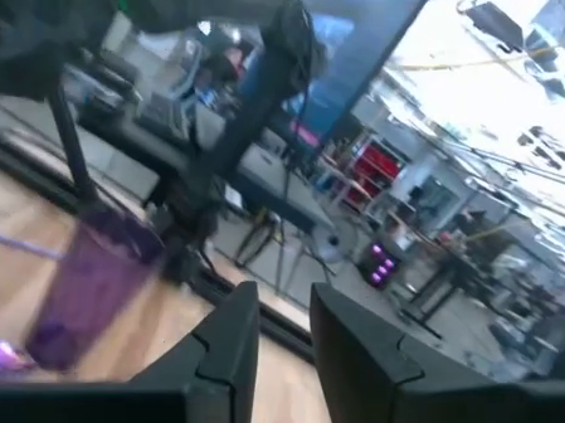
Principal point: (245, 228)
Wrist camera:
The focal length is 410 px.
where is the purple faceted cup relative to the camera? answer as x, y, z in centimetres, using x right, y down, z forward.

(-13.0, 4.8, 35.4)

